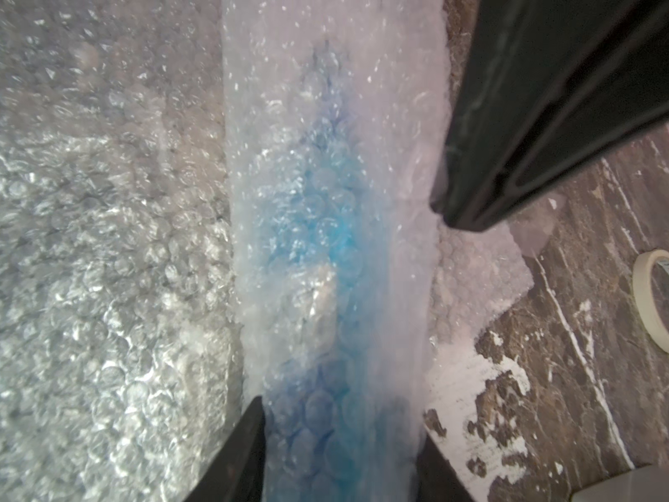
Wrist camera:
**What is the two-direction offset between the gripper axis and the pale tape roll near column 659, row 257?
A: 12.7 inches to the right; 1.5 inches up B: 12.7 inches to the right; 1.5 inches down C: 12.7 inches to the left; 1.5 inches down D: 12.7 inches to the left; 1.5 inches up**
B

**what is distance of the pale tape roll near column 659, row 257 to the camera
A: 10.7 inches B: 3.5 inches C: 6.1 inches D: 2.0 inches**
A

